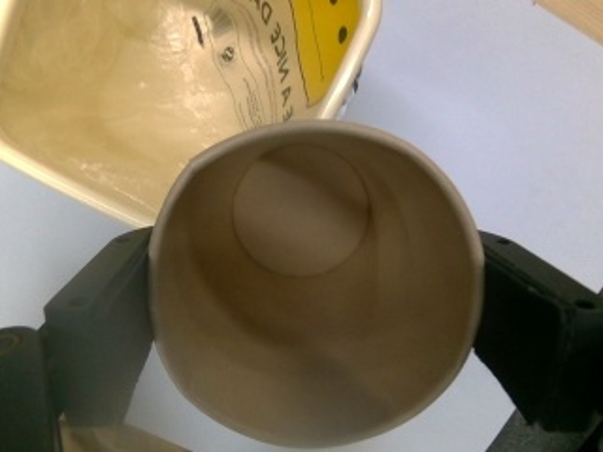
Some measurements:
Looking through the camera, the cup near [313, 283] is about 17.1cm away.
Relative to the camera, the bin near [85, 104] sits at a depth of 27.4cm.
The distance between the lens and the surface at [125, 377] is 7.5cm.
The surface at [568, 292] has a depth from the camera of 7.4cm.
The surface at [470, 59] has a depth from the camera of 34.4cm.
